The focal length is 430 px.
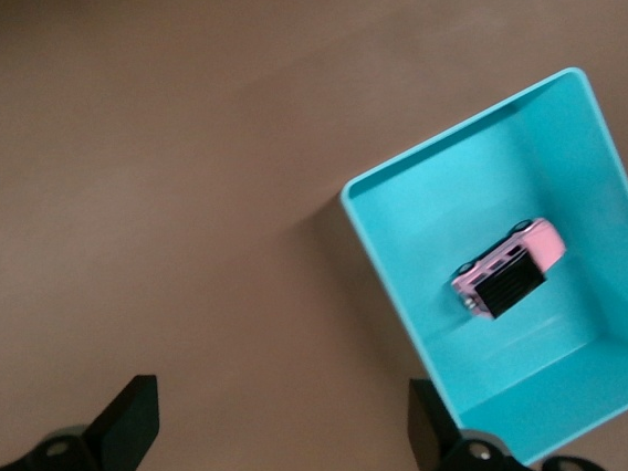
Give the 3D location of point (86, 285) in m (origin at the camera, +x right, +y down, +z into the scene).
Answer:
(-0.237, 0.052, 0.444)

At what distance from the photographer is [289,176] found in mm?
453

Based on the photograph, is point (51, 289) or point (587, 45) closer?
point (51, 289)

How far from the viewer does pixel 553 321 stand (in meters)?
0.50

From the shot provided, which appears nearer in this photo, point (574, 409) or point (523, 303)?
point (574, 409)

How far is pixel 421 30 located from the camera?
45.3 centimetres

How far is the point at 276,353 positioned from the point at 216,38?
33.8 cm

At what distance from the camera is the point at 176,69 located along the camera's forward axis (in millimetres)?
434

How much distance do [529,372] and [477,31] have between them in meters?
0.39

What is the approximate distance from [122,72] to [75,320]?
0.26m

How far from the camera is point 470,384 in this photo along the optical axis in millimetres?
492

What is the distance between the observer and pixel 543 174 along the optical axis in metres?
0.48

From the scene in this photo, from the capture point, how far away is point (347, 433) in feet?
1.58

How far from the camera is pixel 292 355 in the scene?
469 mm

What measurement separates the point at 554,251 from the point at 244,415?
14.91 inches

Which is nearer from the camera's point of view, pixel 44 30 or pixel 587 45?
pixel 44 30

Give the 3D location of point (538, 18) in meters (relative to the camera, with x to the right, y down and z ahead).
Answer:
(0.248, -0.240, 0.464)

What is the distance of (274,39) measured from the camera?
0.44 m

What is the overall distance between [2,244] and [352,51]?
16.23 inches

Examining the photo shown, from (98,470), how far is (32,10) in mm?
477

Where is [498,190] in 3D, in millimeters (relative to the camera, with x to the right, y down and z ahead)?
(206, -50, 476)
